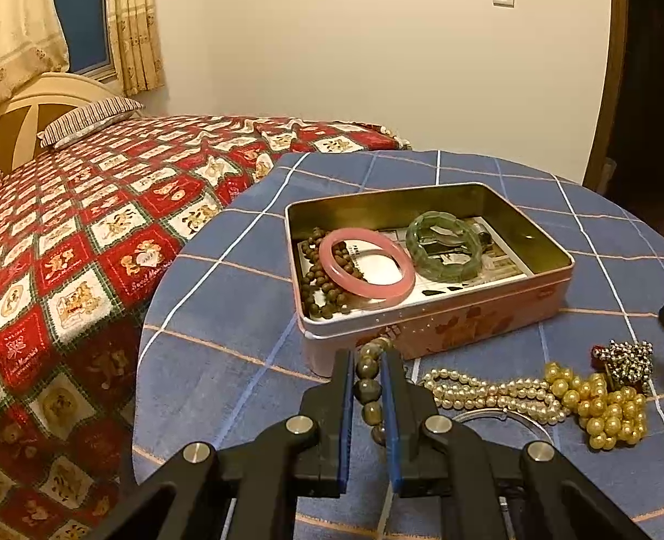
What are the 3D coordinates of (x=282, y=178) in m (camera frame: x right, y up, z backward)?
(-0.064, 0.116, -0.415)

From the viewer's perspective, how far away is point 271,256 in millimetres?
306

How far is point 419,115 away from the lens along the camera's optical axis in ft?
4.703

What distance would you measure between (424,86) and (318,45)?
0.656m

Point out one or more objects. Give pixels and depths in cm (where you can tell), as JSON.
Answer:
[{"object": "grey-green bead bracelet", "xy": [368, 387]}, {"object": "green bangle", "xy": [443, 245]}, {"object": "red patterned quilt", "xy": [61, 251]}, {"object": "pink bangle", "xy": [366, 268]}, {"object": "open pink tin", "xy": [448, 327], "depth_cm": 19.9}, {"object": "dark doorway", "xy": [656, 76]}]

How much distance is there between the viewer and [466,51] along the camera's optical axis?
1.115 metres

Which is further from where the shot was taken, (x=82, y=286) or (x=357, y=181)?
(x=357, y=181)

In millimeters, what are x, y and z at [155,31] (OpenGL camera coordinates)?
(-1255, 1611, -1624)

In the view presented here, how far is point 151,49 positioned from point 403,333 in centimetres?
241.3

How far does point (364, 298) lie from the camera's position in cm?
24.9

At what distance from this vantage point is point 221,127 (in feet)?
2.645

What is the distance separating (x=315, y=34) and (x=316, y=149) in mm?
1412

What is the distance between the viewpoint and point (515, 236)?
277 mm

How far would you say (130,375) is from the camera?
0.341m

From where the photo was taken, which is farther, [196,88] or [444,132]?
[196,88]

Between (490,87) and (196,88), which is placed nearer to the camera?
(490,87)

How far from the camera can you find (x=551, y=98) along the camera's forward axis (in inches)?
39.45

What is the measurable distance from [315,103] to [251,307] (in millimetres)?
1797
